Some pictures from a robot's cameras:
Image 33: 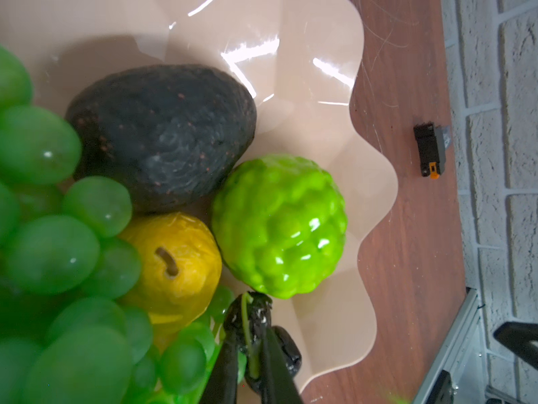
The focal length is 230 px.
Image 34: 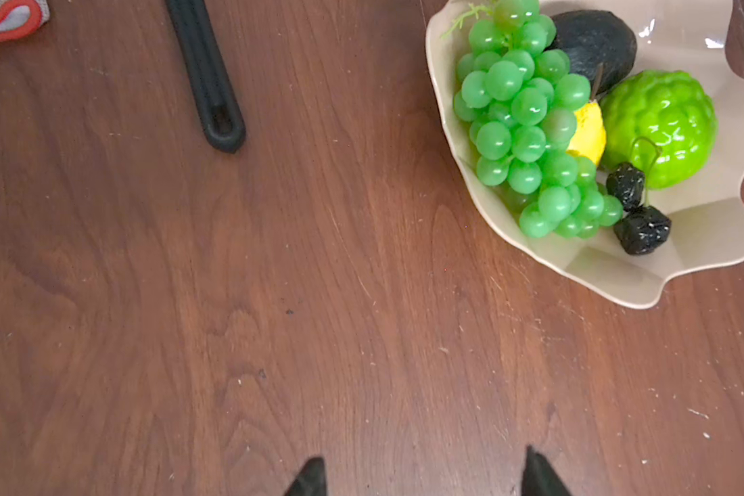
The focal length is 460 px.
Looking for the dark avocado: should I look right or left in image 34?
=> Right
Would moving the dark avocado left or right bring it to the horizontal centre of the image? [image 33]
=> Right
